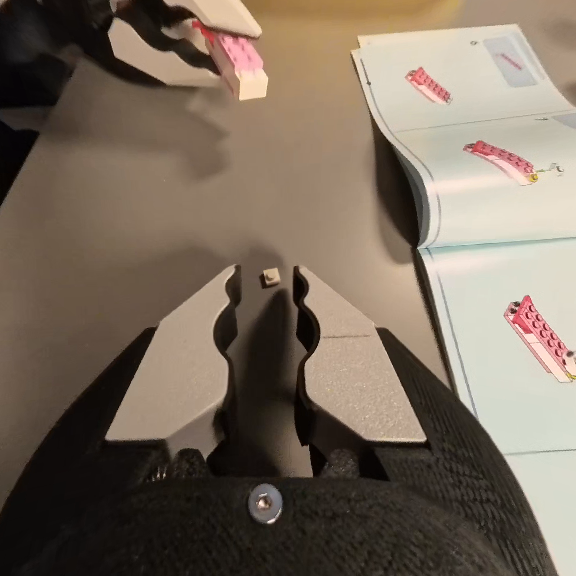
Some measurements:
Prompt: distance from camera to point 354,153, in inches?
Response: 7.9

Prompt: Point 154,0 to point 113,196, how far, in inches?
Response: 5.1

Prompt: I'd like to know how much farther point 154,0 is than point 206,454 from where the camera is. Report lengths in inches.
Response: 4.6

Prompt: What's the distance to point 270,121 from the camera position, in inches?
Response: 8.2

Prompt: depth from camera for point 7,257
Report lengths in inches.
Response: 6.5

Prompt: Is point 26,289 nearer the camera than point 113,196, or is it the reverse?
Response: point 26,289

